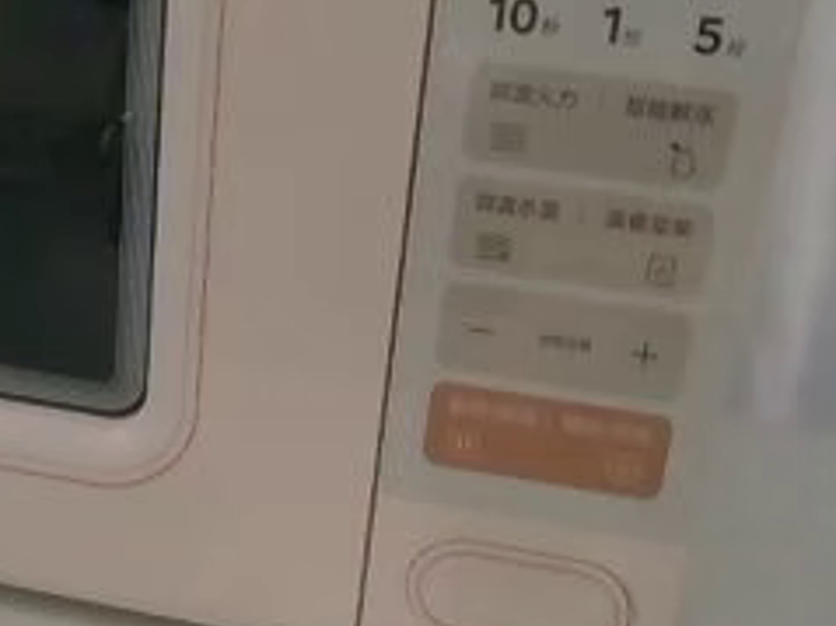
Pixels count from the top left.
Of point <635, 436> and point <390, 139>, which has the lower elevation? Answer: The one that's lower is point <635, 436>.
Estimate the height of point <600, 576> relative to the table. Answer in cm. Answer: Measured up from the table, point <600, 576> is at 5.5cm.
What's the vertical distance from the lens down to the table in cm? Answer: The lens's height over the table is 24.0cm.
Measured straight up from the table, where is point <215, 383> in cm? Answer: Point <215, 383> is 8.8cm above the table.
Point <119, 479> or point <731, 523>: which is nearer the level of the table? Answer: Of point <119, 479> and point <731, 523>, point <731, 523> is lower.
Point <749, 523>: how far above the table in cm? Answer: Relative to the table, the height of point <749, 523> is 0.0cm.
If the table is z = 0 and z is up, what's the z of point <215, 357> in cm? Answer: Relative to the table, the height of point <215, 357> is 9.6cm.
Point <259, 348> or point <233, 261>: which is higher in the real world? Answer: Of point <259, 348> and point <233, 261>, point <233, 261> is higher.
